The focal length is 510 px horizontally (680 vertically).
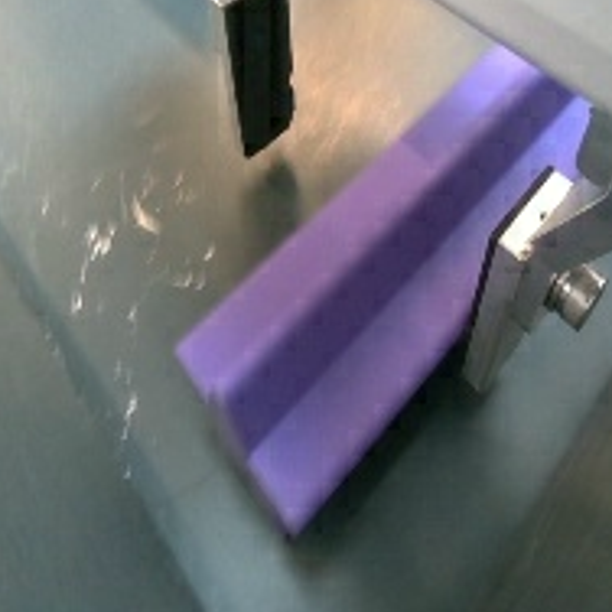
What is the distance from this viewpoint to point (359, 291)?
0.129m

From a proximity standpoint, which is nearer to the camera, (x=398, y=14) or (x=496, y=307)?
(x=496, y=307)

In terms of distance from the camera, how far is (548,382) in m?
0.137

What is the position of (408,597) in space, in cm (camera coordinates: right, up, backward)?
(2.4, -5.2, -11.7)

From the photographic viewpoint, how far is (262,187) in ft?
0.569

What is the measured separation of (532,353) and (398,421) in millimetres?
42

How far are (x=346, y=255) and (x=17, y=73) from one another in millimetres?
156

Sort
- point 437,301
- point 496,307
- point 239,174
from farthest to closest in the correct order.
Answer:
point 239,174, point 437,301, point 496,307

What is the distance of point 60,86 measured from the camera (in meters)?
0.201

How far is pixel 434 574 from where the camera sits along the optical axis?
0.118 meters

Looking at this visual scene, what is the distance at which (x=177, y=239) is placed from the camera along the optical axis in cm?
16.6

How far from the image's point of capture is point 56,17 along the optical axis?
0.220m

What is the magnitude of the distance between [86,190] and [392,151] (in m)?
0.104

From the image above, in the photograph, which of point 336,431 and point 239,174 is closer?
point 336,431

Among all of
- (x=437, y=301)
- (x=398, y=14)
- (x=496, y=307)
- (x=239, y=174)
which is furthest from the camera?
(x=398, y=14)

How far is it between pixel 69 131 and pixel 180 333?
0.082 meters

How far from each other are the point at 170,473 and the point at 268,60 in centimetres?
9.9

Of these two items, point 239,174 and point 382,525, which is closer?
point 382,525

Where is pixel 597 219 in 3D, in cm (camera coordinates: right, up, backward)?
(5.5, 1.2, -9.2)

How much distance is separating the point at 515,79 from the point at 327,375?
0.095m

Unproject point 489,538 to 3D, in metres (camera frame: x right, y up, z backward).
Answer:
(0.045, -0.043, -0.121)

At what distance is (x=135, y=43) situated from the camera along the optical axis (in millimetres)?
210

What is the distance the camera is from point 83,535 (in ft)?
0.351
